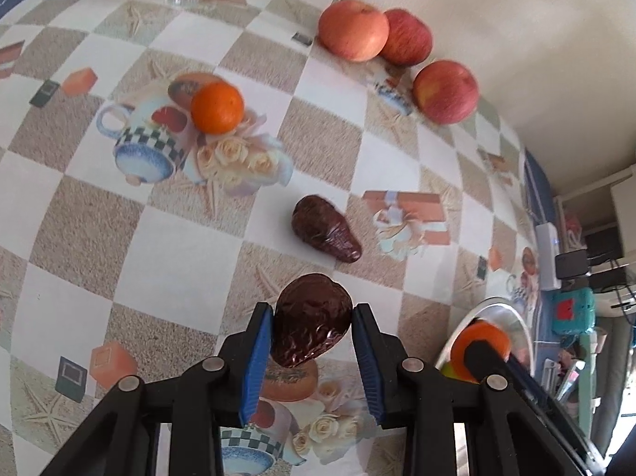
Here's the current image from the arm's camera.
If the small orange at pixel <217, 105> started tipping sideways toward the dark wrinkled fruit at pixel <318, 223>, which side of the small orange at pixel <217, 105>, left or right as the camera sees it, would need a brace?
right
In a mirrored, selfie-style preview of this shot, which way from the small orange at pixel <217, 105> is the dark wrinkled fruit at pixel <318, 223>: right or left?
left
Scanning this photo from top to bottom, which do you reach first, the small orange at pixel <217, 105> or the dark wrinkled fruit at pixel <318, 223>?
the small orange
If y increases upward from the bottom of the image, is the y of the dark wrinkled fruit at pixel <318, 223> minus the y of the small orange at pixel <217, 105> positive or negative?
negative
